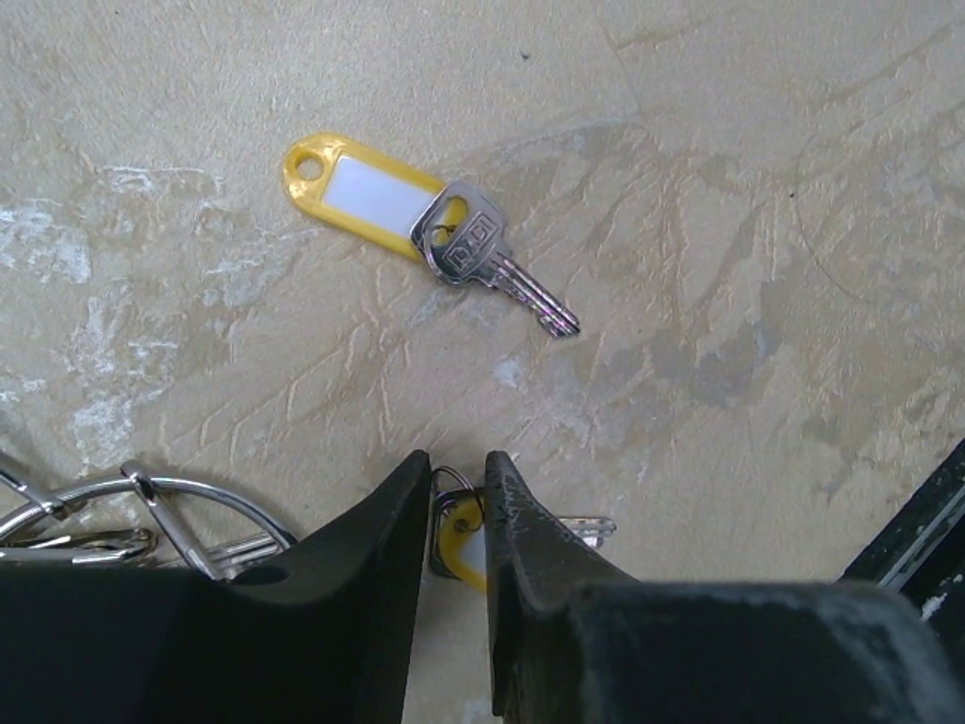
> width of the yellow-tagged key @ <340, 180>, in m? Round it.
approx. 0.02 m
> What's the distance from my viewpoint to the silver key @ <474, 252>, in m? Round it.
approx. 0.15 m
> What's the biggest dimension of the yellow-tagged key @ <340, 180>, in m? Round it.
approx. 0.04 m
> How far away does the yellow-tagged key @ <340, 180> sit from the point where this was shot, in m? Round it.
approx. 0.15 m
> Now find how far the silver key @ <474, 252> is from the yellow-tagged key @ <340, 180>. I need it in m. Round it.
approx. 0.04 m
